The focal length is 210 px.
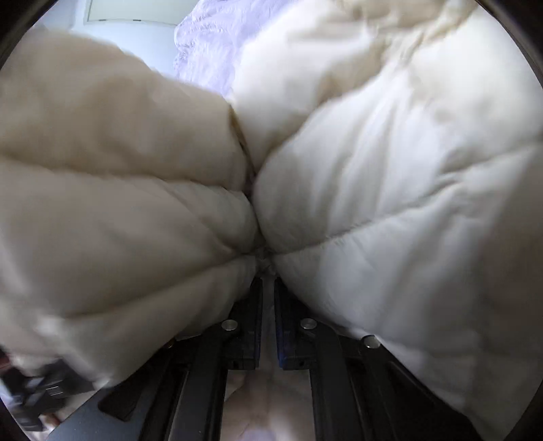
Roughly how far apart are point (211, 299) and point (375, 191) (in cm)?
7.0

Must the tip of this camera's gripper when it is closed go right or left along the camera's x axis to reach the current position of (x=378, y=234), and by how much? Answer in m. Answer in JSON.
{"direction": "right", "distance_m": 0.037}

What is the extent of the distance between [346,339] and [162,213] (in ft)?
0.26

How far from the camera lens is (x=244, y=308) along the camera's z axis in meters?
0.09

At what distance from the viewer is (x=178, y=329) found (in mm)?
61

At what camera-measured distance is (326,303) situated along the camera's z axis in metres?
0.08

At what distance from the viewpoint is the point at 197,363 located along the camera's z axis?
2.15 inches

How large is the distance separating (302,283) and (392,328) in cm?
4.4

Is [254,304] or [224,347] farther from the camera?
[254,304]

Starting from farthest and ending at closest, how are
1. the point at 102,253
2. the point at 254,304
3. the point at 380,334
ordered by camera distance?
the point at 254,304 > the point at 380,334 > the point at 102,253

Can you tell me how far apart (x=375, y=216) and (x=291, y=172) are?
1.58 inches

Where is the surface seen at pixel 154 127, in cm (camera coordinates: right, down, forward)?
(-3.7, -3.5, 5.6)

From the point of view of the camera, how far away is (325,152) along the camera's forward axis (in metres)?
0.07

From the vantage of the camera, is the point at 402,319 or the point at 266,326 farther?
the point at 266,326

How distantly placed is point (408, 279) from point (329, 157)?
52 millimetres

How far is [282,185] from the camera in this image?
0.09m

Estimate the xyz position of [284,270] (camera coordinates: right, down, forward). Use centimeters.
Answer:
(0.9, 2.0, 10.3)

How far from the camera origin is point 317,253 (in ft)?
0.28

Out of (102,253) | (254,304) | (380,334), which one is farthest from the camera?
(254,304)

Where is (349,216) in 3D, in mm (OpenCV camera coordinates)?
(31, -5, 73)

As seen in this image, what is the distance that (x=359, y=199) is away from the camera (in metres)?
0.07

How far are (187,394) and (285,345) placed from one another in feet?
0.12

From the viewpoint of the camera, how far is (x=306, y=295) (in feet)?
0.29

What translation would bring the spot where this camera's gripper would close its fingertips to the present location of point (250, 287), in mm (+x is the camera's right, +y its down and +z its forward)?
(-9, -9, -29)

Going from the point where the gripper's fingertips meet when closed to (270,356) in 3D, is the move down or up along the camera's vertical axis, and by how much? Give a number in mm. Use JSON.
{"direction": "down", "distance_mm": 24}

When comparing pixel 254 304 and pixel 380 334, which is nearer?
pixel 380 334

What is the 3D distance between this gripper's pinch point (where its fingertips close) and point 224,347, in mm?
66
